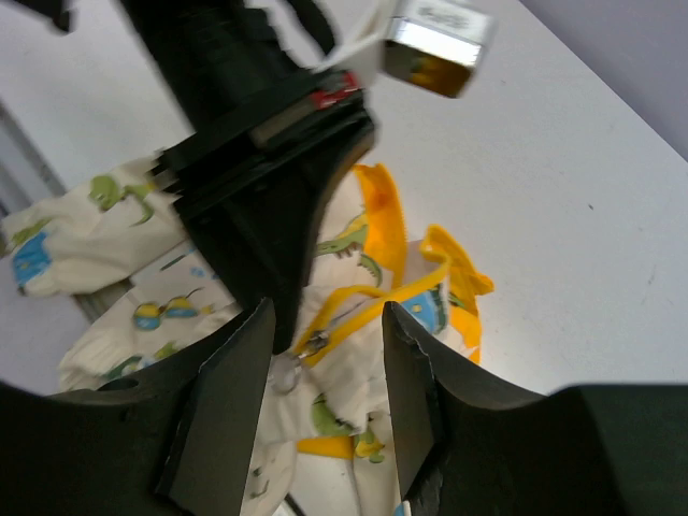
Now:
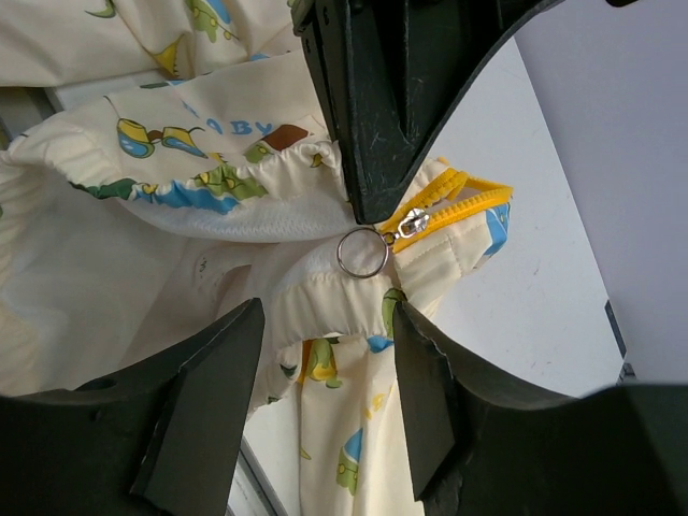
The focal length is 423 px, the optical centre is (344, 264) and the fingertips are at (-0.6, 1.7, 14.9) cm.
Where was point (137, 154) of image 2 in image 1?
[151, 327]
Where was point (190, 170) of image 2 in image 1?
[180, 332]
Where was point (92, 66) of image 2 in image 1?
[146, 255]
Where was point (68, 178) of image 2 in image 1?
[91, 372]
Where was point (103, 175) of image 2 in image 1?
[116, 360]
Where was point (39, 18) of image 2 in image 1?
[104, 244]
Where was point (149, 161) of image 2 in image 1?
[158, 331]
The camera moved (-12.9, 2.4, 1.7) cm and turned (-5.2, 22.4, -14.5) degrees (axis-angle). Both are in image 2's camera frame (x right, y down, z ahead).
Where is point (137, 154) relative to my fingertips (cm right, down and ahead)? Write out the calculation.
In image 1: (151, 327)
Lens distortion: small
With the camera's turn undone = (151, 327) rotated by (5.2, -22.4, 14.5) degrees = (-114, 210)
Disparity in x = -114 - 137 = -251 px
Pixels from centre = -114 - 344 = -458 px
Depth = (focal length · move right - pixels from centre · move ahead) / disparity = (423 · (-12.9) - (-458) · 1.7) / (-251) = (-5456.7 - (-778.6)) / (-251) = -4678.1 / (-251) = 18.6 cm
Right of the camera = (x - centre x) · depth / focal length = (137 - 344) · 18.6 / 423 = -9.1 cm
Down from the camera = (y - centre y) · depth / focal length = (154 - 264) · 18.6 / 423 = -4.8 cm
From the fingertips = (right, down, depth) - fingertips = (-9.1, -4.8, 18.6) - (-0.6, 1.7, 14.9) = (-8.5, -6.5, 3.7) cm
Between the fingers? no
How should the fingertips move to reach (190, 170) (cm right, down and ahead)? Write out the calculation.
In image 1: (180, 332)
Lens distortion: small
With the camera's turn undone = (180, 332) rotated by (5.2, -22.4, 14.5) degrees = (-66, 227)
Disparity in x = -66 - 190 = -256 px
Pixels from centre = -66 - 344 = -410 px
Depth = (focal length · move right - pixels from centre · move ahead) / disparity = (423 · (-12.9) - (-410) · 1.7) / (-256) = (-5456.7 - (-697)) / (-256) = -4759.7 / (-256) = 18.6 cm
Right of the camera = (x - centre x) · depth / focal length = (190 - 344) · 18.6 / 423 = -6.8 cm
Down from the camera = (y - centre y) · depth / focal length = (170 - 264) · 18.6 / 423 = -4.1 cm
From the fingertips = (right, down, depth) - fingertips = (-6.8, -4.1, 18.6) - (-0.6, 1.7, 14.9) = (-6.2, -5.8, 3.7) cm
Between the fingers? no
